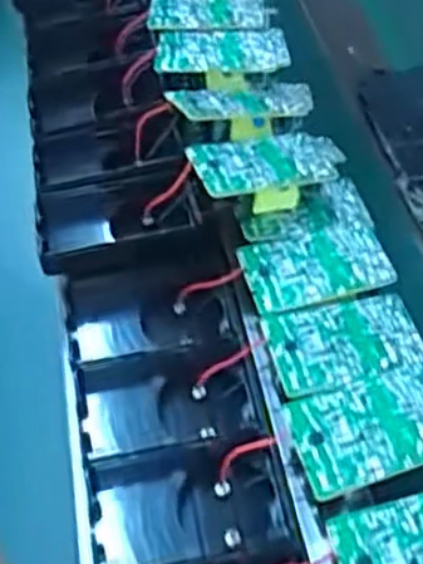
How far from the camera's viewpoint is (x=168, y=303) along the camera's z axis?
1.286ft

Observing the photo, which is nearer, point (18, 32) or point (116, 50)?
point (116, 50)

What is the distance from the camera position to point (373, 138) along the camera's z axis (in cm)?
54.1

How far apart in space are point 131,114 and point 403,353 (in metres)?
0.180

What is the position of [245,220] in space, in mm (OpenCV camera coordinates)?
(16, -28, 374)

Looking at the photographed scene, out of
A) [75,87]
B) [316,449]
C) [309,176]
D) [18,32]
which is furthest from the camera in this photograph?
[18,32]

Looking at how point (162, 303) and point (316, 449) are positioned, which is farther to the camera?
point (162, 303)

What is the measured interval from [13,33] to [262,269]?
34.8 cm

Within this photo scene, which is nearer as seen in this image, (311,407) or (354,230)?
(311,407)

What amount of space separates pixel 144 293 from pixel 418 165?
0.231 meters

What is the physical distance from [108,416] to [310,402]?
0.295ft

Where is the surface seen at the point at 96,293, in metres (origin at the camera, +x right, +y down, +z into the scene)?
(-0.051, 0.004, 0.379)

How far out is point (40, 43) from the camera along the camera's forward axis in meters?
0.463

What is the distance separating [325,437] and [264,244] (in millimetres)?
95

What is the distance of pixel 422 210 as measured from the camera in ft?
1.641

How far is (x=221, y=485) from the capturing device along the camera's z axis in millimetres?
339

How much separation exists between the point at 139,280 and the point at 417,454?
14.2cm

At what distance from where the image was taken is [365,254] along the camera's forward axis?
369mm

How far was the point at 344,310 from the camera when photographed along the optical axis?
0.352 m

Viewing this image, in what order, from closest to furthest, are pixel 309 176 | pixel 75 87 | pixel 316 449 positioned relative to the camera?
pixel 316 449, pixel 309 176, pixel 75 87

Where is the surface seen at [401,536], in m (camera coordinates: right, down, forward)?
(0.065, 0.086, 0.297)

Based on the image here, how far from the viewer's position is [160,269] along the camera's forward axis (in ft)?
1.246

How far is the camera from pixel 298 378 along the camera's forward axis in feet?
1.088
